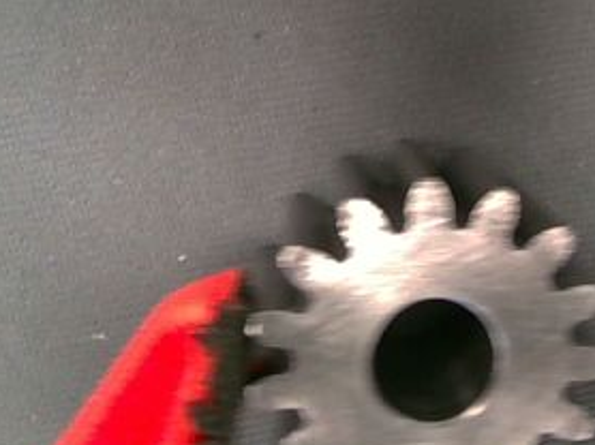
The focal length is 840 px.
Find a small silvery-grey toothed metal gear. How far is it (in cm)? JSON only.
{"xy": [469, 274], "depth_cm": 10.2}
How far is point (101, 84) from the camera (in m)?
0.107
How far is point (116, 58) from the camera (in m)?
0.107
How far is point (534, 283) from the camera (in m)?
0.104
